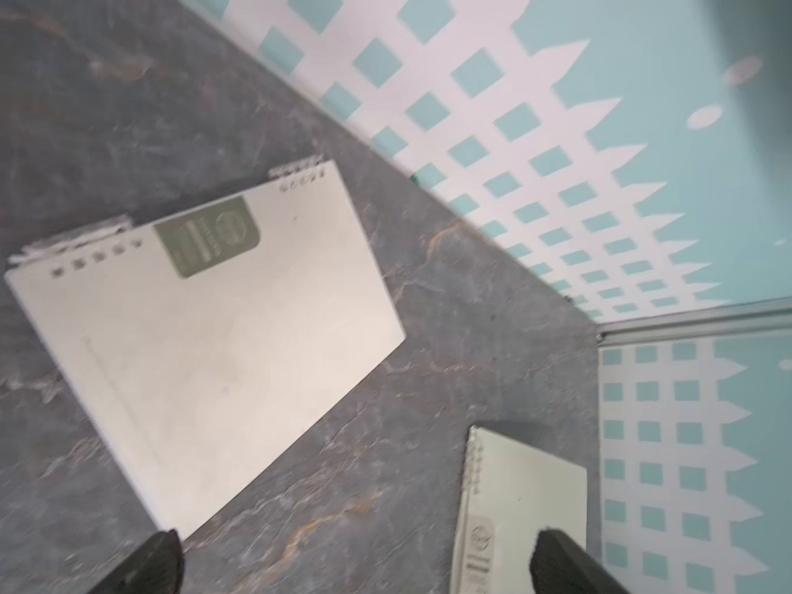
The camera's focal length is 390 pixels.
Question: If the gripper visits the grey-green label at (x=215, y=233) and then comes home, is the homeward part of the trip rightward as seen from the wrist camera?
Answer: Yes

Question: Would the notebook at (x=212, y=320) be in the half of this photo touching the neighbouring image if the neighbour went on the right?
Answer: No

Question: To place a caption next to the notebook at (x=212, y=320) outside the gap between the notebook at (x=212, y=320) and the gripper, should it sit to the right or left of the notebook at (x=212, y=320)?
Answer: Left

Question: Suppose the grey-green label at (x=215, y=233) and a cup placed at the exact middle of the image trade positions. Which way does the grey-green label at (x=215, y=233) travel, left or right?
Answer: Right

